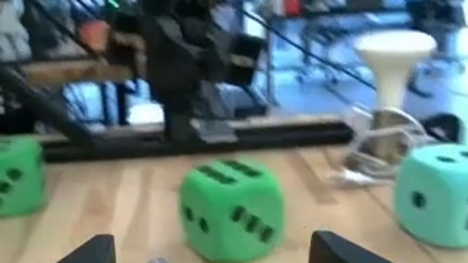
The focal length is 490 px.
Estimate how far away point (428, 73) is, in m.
4.345
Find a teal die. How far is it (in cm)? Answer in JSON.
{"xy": [458, 190], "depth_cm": 43.0}
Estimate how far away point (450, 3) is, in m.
4.103
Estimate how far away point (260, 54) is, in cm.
58.6
